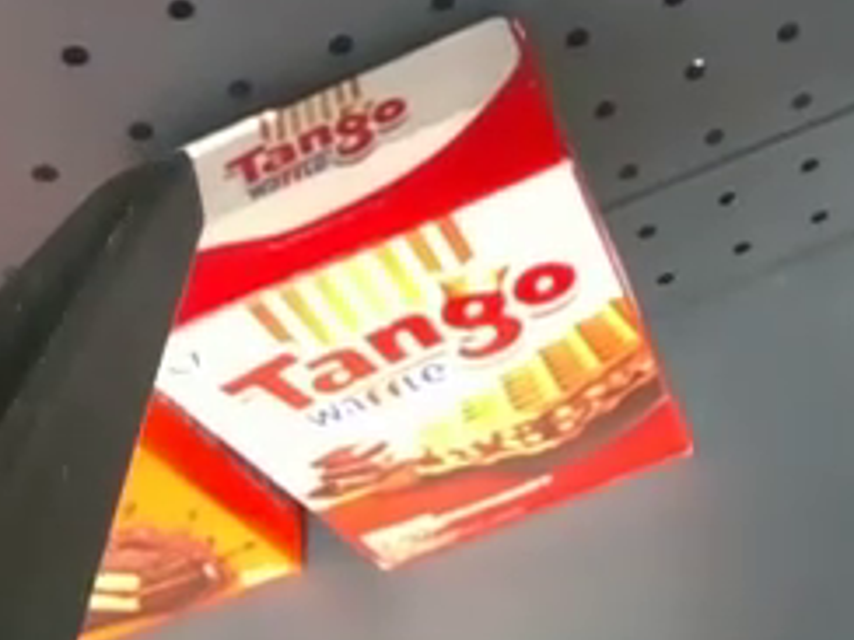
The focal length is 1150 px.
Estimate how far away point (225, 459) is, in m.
0.32
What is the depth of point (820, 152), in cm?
32.2
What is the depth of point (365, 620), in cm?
32.9
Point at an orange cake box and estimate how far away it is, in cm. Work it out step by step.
Pixel: (407, 354)
Edge pixels: (178, 405), (598, 231)
Size in the image = sqrt((598 - 178)**2 + (405 - 231)**2) = 455 px
Physical size ~ 9.7 cm
Depth = focal length * physical size / size in the image = 1150 * 9.7 / 455 = 24.5 cm
